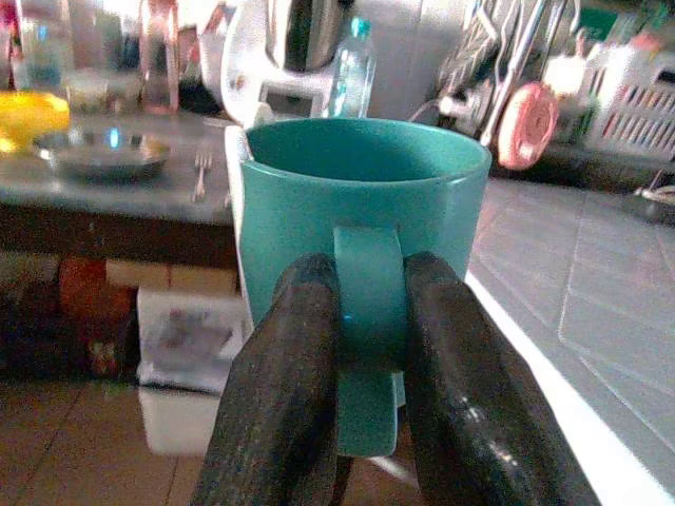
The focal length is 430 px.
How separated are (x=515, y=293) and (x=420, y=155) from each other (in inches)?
11.11

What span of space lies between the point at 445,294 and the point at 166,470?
1.103m

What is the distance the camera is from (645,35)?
83.6 cm

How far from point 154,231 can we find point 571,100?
0.864 metres

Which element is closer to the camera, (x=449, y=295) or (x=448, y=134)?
(x=449, y=295)

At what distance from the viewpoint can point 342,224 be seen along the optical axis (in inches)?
3.82

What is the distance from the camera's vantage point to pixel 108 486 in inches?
36.11

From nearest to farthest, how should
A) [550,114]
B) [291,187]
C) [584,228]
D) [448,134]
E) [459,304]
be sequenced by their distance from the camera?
[459,304] → [291,187] → [448,134] → [584,228] → [550,114]

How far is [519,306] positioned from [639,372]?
0.324 feet

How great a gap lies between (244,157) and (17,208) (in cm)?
48.2

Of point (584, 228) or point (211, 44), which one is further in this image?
point (211, 44)

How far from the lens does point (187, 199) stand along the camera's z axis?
50.1 cm

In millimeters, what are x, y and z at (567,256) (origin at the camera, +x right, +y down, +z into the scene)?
(280, 11, 517)

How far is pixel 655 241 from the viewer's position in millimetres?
633

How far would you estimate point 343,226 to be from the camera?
9.6 cm

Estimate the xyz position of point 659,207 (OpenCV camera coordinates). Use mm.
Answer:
(536, -68, 708)

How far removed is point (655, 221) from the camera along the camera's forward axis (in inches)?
28.24

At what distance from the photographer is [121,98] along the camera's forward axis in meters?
0.820

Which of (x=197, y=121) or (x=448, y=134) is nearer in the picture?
(x=448, y=134)

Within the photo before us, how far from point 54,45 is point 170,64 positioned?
211 mm

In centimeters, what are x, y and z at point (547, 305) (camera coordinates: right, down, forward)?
(19.4, 5.3, 39.3)

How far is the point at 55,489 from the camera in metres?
0.897

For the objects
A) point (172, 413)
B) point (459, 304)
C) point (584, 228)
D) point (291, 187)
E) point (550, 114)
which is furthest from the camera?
point (172, 413)
